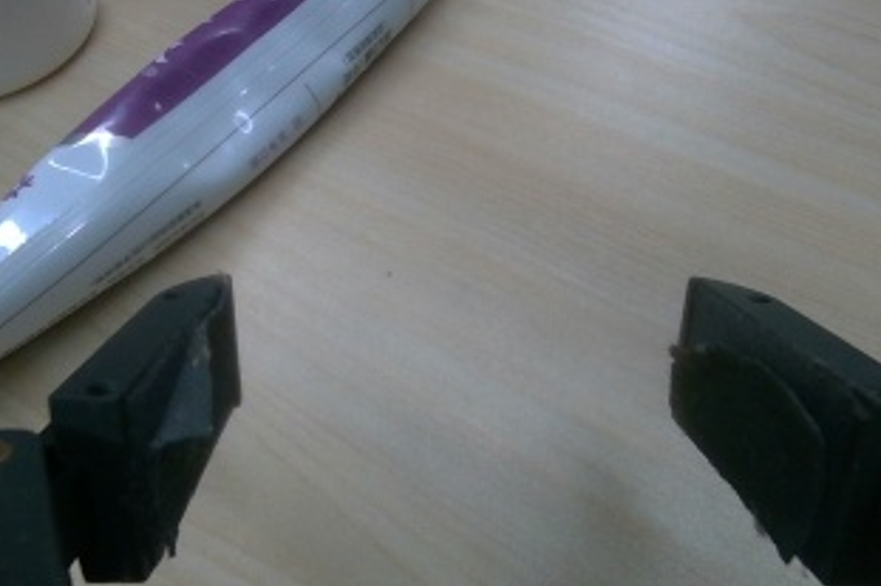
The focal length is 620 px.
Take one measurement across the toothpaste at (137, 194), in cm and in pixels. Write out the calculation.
Physical size ≈ 3.1 cm
Edge pixels: (80, 127), (174, 237)
Size in pixels = √((174 - 80)² + (237 - 127)²) = 145 px
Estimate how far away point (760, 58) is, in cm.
17.8
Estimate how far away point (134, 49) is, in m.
0.20
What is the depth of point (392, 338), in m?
0.14
